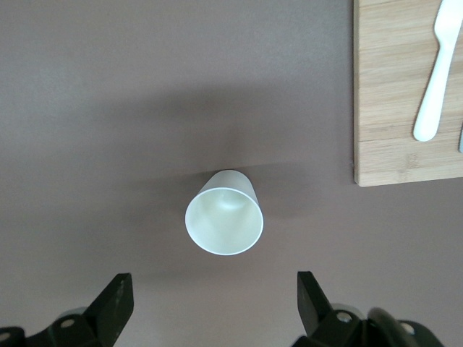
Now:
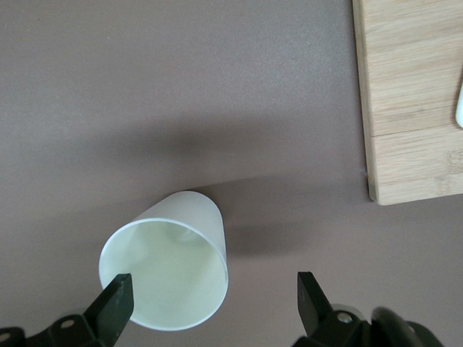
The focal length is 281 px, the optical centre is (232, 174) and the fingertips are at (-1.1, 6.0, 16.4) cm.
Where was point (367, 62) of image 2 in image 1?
[359, 92]
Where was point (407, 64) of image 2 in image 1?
[385, 96]
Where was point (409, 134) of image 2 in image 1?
[382, 141]
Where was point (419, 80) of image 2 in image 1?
[392, 107]
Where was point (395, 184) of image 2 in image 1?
[371, 173]
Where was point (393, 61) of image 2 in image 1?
[376, 94]
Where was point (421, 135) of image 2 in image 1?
[390, 142]
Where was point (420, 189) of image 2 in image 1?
[387, 178]
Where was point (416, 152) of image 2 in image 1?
[386, 153]
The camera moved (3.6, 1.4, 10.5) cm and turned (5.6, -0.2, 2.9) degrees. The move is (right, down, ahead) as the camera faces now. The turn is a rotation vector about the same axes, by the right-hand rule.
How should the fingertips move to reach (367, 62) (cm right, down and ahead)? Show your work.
Match in image 1: (359, 92)
Lens distortion: small
Corrected for the turn = (359, 92) rotated by (-5.6, 0.2, -2.9) degrees = (354, 115)
Shift in y = 115 - 62 = 53 px
Pixels from centre = 115 - 174 = -59 px
Depth = (focal length * move down - pixels from centre * move ahead) / shift = (281 * 1.4 - (-59) * 10.5) / 53 = (393.4 - (-619.5)) / 53 = 1012.9 / 53 = 19.1 cm
Right of the camera = (x - centre x) * depth / focal length = (367 - 232) * 19.1 / 281 = 9.2 cm
Down from the camera = (y - centre y) * depth / focal length = (62 - 174) * 19.1 / 281 = -7.6 cm
From the fingertips = (right, down, depth) - fingertips = (9.2, -7.6, 19.1) - (-1.1, 6.0, 16.4) = (10.3, -13.6, 2.7) cm
Would the fingertips close on that exact spot? no
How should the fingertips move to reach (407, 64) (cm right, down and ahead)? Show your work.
Match in image 1: (385, 96)
Lens distortion: small
Corrected for the turn = (385, 96) rotated by (-5.6, 0.2, -2.9) degrees = (379, 117)
Shift in y = 117 - 64 = 53 px
Pixels from centre = 117 - 174 = -57 px
Depth = (focal length * move down - pixels from centre * move ahead) / shift = (281 * 1.4 - (-57) * 10.5) / 53 = (393.4 - (-598.5)) / 53 = 991.9 / 53 = 18.7 cm
Right of the camera ≈ 11.8 cm
Down from the camera ≈ -7.4 cm
From the fingertips = (right, down, depth) - fingertips = (11.8, -7.4, 18.7) - (-1.1, 6.0, 16.4) = (12.9, -13.4, 2.3) cm
Would the fingertips close on that exact spot? no
